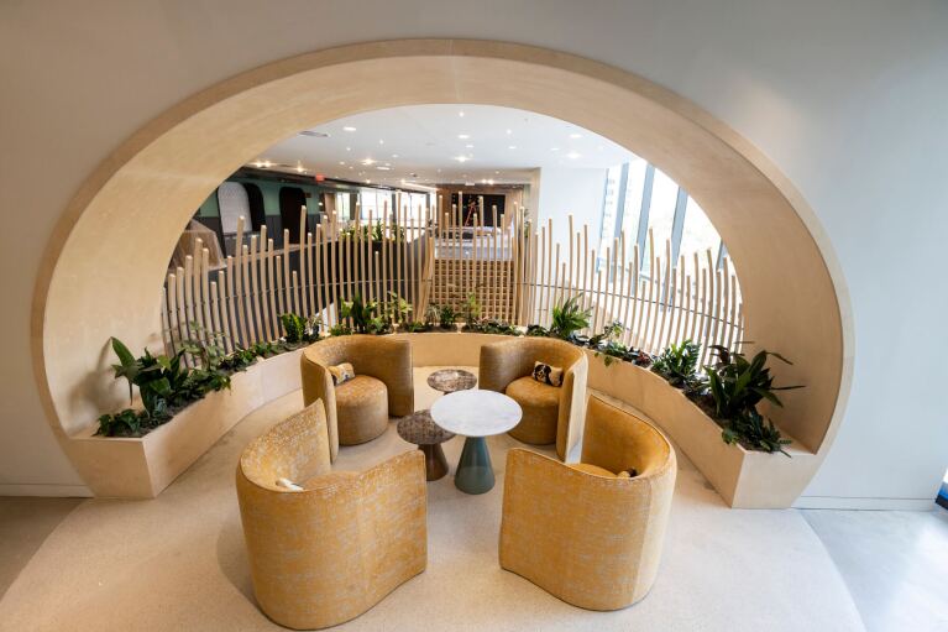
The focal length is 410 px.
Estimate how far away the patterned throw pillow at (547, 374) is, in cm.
422.7
